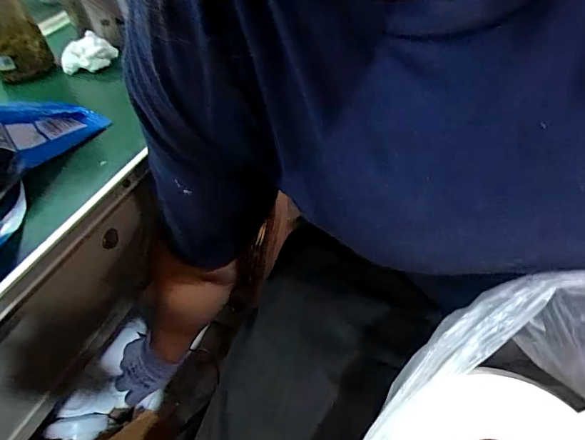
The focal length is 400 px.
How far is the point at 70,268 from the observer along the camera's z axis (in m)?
0.38

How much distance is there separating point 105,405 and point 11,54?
1.778ft

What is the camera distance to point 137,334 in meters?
0.74

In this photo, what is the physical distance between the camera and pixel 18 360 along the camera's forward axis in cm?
35.6

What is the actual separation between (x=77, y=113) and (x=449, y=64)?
389mm

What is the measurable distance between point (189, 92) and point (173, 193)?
0.385 ft

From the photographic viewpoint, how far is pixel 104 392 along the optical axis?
66.9 centimetres

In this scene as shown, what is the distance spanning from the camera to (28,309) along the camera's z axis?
0.34 m

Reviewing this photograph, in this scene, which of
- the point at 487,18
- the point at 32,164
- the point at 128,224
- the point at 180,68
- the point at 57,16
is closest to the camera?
the point at 487,18

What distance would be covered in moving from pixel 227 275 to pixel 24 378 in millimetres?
206

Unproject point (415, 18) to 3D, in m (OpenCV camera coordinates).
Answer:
(0.057, -0.093, 0.188)

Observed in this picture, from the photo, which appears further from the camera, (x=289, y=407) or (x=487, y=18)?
(x=289, y=407)

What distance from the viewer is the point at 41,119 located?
40.4 centimetres

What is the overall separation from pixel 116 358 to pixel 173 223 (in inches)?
17.80

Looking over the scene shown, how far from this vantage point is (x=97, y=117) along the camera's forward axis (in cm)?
43.8

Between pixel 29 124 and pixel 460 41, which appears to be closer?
pixel 460 41

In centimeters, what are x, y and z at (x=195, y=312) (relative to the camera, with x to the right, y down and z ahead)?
(-11.4, 10.9, 47.5)

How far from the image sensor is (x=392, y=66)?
19.9cm

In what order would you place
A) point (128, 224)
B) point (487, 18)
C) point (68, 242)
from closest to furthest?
point (487, 18) < point (68, 242) < point (128, 224)

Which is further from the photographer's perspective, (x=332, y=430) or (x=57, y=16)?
(x=57, y=16)

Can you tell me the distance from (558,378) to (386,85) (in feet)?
0.60

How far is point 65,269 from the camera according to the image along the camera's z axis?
37.7 centimetres

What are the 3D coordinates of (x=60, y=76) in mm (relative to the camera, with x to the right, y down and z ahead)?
(-317, -196, 552)
